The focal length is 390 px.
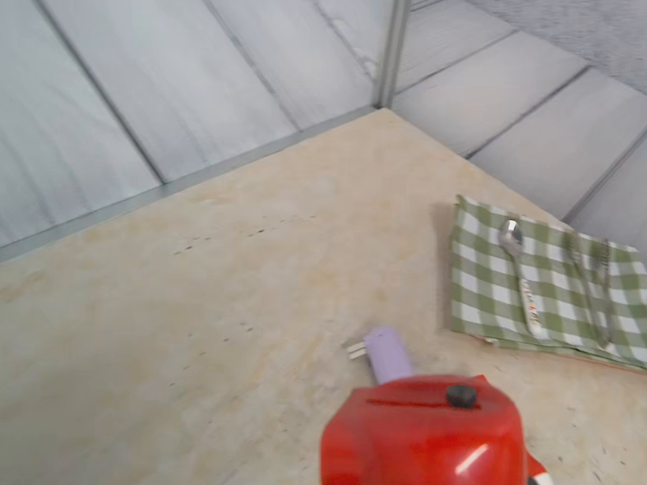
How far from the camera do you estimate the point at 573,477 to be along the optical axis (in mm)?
315

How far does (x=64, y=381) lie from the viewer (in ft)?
1.21

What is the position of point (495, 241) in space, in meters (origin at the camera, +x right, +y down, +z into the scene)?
(0.239, -0.001, 0.499)

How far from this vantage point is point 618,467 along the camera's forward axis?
321 mm

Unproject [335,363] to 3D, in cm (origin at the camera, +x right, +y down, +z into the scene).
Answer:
(1.5, 11.3, 38.5)

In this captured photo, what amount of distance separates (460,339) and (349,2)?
503mm

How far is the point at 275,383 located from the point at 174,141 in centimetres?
30.5

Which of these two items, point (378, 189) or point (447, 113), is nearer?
point (378, 189)

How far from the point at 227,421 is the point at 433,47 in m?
0.64

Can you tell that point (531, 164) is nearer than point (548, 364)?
No

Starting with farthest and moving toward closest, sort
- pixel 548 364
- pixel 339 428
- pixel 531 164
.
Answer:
pixel 531 164 > pixel 548 364 > pixel 339 428

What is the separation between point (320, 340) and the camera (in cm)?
40.0

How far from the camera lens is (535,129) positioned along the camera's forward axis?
599 millimetres

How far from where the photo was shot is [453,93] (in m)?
0.69

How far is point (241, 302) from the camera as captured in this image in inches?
16.78

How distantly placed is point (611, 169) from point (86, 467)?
2.328 feet

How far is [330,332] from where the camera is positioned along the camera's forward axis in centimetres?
40.7

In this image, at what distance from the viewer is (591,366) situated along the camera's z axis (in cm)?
39.3

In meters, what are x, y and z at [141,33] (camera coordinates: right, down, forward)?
(-0.173, -0.195, 0.463)

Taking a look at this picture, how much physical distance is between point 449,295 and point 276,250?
0.21 meters

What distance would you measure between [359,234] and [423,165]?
0.20 meters

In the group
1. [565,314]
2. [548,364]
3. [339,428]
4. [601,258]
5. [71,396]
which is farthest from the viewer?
[601,258]
